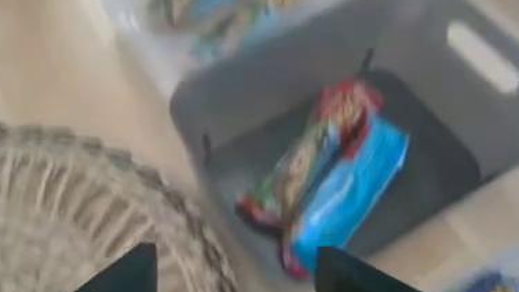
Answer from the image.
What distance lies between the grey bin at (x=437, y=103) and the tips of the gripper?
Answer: Approximately 28.0 centimeters.
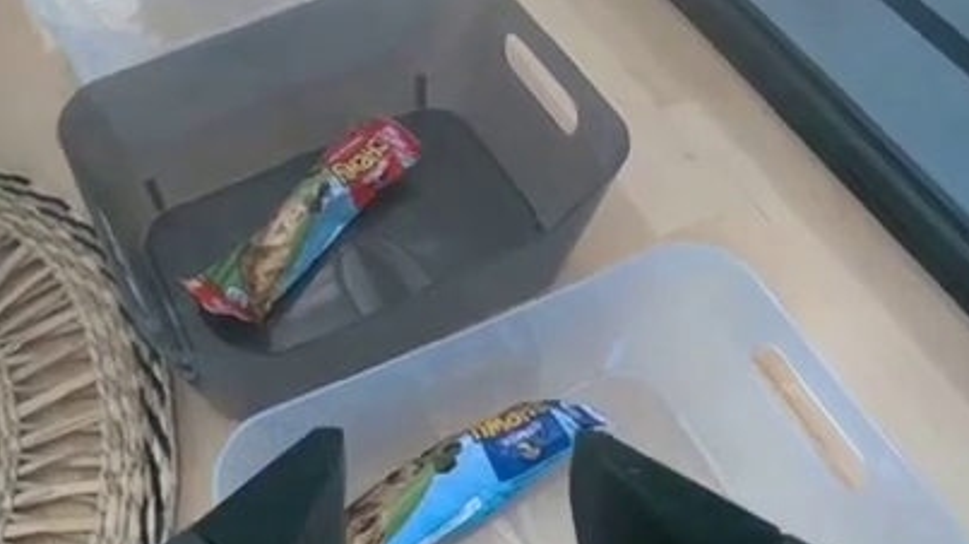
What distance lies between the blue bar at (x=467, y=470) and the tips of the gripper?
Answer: Approximately 18.9 centimeters.
